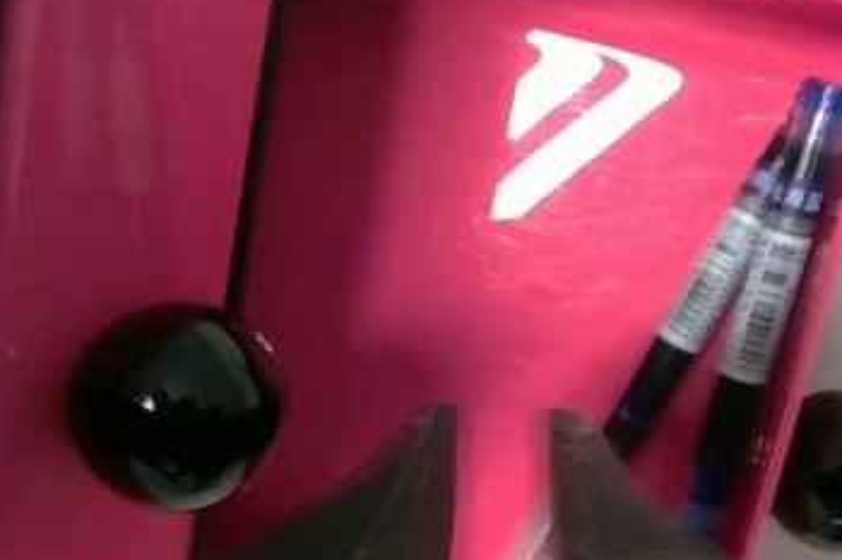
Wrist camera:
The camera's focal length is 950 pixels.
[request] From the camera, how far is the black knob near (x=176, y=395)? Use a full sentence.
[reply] Seen from the camera, the black knob near (x=176, y=395) lies at a depth of 0.128 meters.
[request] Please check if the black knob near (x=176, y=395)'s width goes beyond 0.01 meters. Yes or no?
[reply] Yes
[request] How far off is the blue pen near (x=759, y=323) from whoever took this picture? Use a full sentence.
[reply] The picture puts the blue pen near (x=759, y=323) at a depth of 0.180 meters.
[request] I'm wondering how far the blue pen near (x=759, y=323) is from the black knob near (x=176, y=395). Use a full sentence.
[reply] A string stretched from the black knob near (x=176, y=395) to the blue pen near (x=759, y=323) would measure 0.106 meters.
